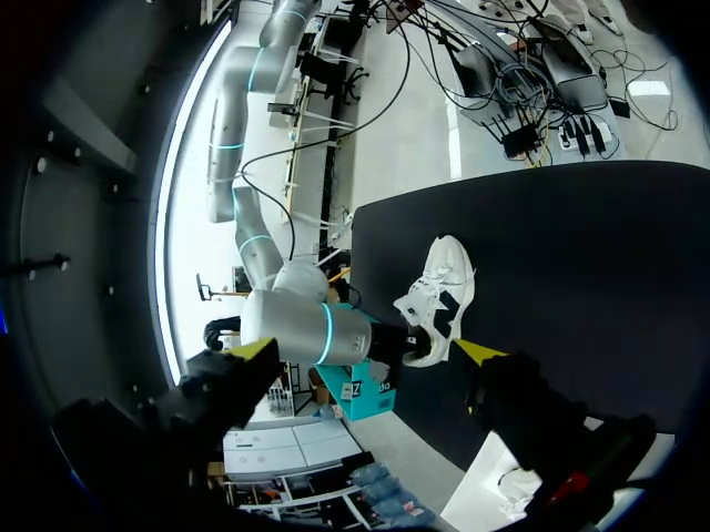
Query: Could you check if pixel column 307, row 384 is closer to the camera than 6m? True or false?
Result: true
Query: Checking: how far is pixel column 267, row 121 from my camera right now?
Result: 2.93m
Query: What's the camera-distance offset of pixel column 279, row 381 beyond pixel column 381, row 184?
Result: 0.78m
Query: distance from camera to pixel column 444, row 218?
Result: 0.52m
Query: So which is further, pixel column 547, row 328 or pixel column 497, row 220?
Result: pixel column 497, row 220
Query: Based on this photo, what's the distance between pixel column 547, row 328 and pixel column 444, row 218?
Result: 0.33m
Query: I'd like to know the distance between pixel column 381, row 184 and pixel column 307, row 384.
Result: 3.32m
